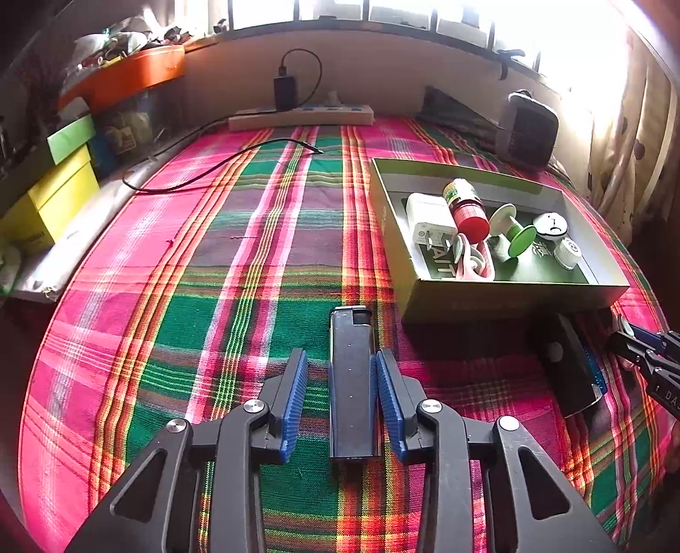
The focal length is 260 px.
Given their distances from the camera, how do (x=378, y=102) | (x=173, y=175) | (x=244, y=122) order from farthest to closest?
1. (x=378, y=102)
2. (x=244, y=122)
3. (x=173, y=175)

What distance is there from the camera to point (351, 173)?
255 mm

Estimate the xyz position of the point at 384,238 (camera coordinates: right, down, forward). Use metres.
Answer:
(0.031, -0.034, 0.174)

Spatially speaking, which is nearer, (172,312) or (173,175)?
(172,312)

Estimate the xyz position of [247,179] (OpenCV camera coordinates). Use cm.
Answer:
(-9.7, -11.5, 24.8)

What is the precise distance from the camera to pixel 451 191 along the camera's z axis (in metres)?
0.193

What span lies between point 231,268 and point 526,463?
18.5cm

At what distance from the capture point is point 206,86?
38.3cm

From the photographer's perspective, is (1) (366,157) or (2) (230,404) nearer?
(2) (230,404)

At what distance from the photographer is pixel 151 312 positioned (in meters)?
0.142

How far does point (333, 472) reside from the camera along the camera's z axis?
0.309 ft

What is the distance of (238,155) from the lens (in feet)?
0.964

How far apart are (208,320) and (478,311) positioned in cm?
15.7

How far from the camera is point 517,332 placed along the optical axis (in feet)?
0.461

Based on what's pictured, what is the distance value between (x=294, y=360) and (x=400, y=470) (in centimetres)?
7.0

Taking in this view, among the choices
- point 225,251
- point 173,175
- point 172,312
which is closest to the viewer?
point 172,312

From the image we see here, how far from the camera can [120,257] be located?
0.175m

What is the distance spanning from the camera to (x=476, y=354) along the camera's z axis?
13.2 cm

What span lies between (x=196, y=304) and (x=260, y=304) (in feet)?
0.143

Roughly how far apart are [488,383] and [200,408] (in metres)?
0.151

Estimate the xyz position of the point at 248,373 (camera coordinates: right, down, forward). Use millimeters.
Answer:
(-46, 43, 123)

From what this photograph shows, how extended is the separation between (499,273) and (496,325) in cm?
4.9

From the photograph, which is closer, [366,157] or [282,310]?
[282,310]
